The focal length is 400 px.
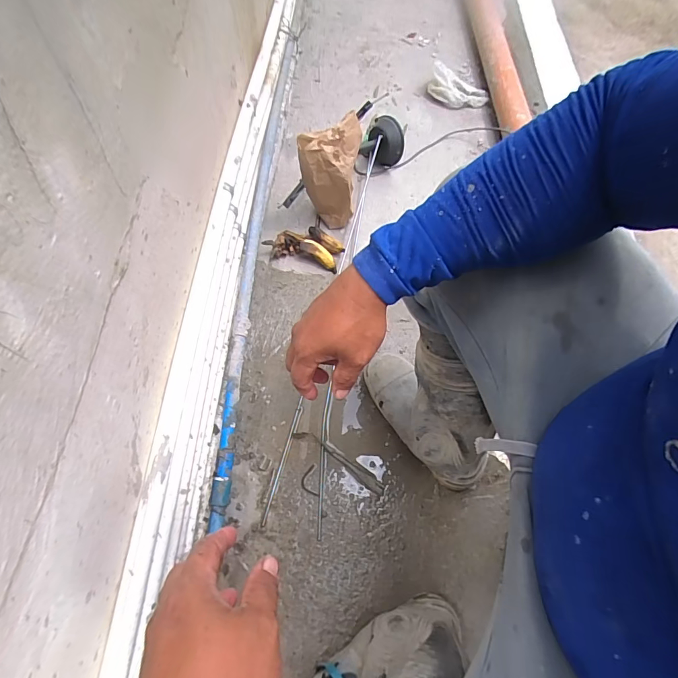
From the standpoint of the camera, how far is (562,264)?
38.5 centimetres

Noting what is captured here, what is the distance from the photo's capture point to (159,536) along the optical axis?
0.453 m

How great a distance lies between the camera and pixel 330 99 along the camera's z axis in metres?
1.143

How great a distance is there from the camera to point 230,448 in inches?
24.36

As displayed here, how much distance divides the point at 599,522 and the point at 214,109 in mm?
689

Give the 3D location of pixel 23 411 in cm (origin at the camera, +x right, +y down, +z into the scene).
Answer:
(-21.3, 4.9, 27.2)

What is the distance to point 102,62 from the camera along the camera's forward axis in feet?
1.076

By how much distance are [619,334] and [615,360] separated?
0.087 feet

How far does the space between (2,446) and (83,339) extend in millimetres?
104

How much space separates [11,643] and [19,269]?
262 millimetres

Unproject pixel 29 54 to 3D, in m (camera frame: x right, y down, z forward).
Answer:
(-0.189, -0.174, 0.250)

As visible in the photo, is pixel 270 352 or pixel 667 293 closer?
pixel 667 293

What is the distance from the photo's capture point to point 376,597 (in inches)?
25.39

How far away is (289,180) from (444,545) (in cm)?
89.4

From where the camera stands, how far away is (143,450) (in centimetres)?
46.3

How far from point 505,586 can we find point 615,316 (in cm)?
27.1

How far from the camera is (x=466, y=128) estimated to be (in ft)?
3.787

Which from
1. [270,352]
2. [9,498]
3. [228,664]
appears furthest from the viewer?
[270,352]

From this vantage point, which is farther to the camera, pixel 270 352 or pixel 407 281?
pixel 270 352

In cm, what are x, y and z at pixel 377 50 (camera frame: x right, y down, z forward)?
(11.8, -88.0, 122.6)

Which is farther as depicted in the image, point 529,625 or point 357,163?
point 357,163

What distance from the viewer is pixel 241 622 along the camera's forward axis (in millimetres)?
237

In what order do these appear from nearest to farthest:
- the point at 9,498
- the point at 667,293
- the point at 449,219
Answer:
the point at 9,498 → the point at 449,219 → the point at 667,293
